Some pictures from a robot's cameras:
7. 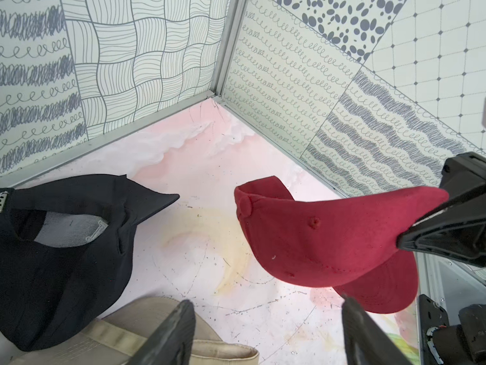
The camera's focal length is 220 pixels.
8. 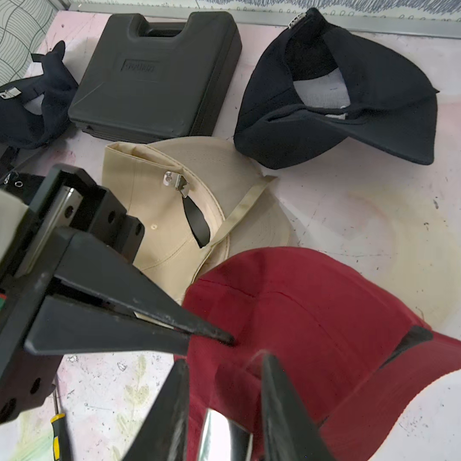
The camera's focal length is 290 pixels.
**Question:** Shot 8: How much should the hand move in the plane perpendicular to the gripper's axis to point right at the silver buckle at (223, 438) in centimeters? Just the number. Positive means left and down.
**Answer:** [+0.0, +1.0]

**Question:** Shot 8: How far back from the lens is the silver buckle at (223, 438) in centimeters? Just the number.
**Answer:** 8.8

